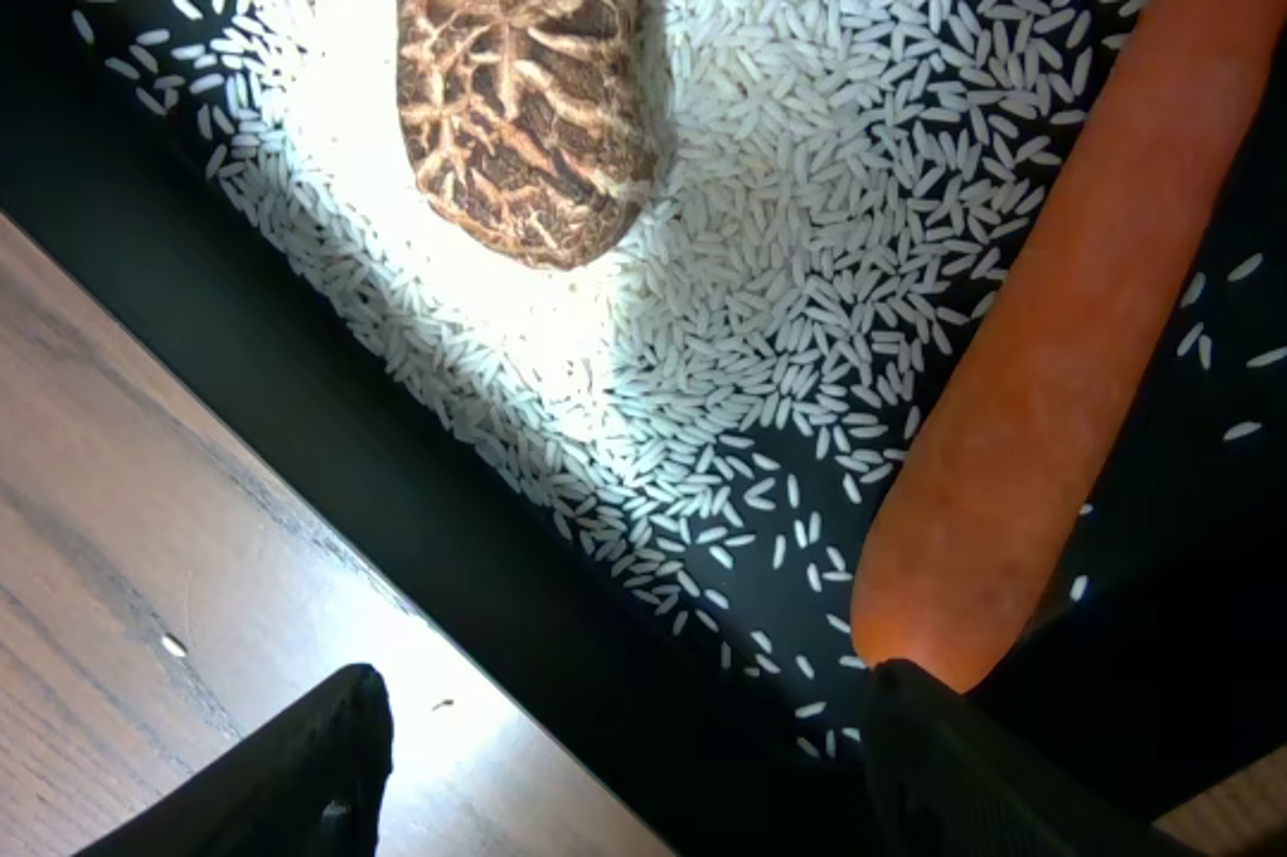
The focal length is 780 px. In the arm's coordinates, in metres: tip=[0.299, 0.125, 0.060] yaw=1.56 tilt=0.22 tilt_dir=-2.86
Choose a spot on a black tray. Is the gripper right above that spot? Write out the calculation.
Black tray: pixel (1218, 650)
Where the gripper would land: (644, 511)
Gap right in the image ≈ 0.104 m
Gap up in the image ≈ -0.014 m
Image right, in the arm's axes = (cos(yaw), sin(yaw)) = (cos(1.56), sin(1.56)) = (0.011, 1.000)
Image up, in the arm's axes = (-sin(yaw), cos(yaw)) = (-1.000, 0.011)
Move = gap right × image right + gap up × image up = 0.104 × (0.011, 1.000) + (-0.014) × (-1.000, 0.011) = (0.015, 0.104) m
Target = tip + move = (0.299, 0.125) + (0.015, 0.104) = (0.314, 0.229) m
Length of the move = √(0.015² + 0.104²) = 0.105 m
Lined up (within 0.02 m)? 0.105 ≥ 0.02, so no
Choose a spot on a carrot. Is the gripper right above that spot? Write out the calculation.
Carrot: pixel (1011, 449)
Where the gripper would land: (644, 511)
Gap right in the image ≈ 0.062 m
Gap up in the image ≈ 0.023 m
Image right, in the arm's axes = (cos(yaw), sin(yaw)) = (cos(1.56), sin(1.56)) = (0.011, 1.000)
Image up, in the arm's axes = (-sin(yaw), cos(yaw)) = (-1.000, 0.011)
Move = gap right × image right + gap up × image up = 0.062 × (0.011, 1.000) + 0.023 × (-1.000, 0.011) = (-0.022, 0.062) m
Target = tip + move = (0.299, 0.125) + (-0.022, 0.062) = (0.277, 0.187) m
Length of the move = √((-0.022)² + 0.062²) = 0.066 m
Lined up (within 0.02 m)? 0.066 ≥ 0.02, so no
